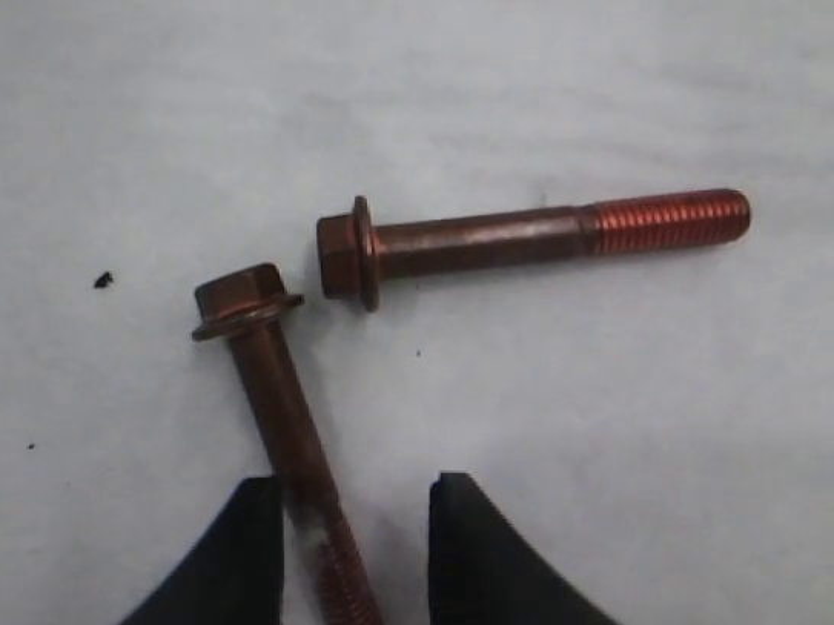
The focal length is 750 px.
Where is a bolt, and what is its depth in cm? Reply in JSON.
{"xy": [241, 306], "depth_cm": 13.3}
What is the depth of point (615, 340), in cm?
14.2
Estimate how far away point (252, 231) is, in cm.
14.7
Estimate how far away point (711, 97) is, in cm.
14.1
